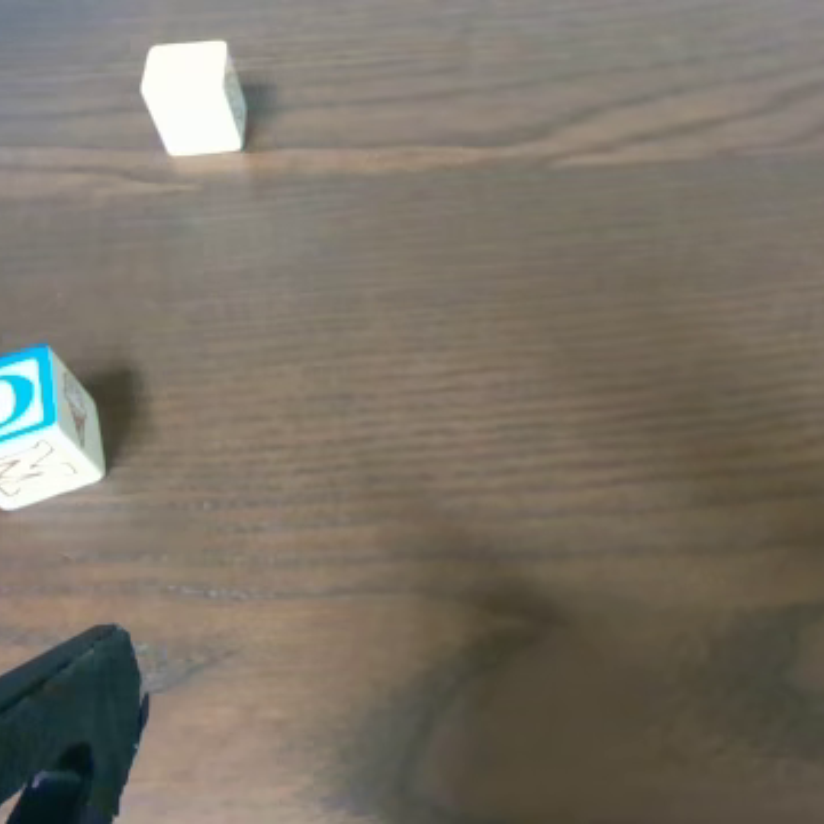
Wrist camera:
**Question:** In this wrist-cam shot, is the block at column 21, row 447 on the left or the right side of the fingers?
**Answer:** left

**Question:** How far does the TCP still need to travel forward to reach the level of the block at column 21, row 447? [centimeters] Leave out the unit.
**Answer:** 10.0

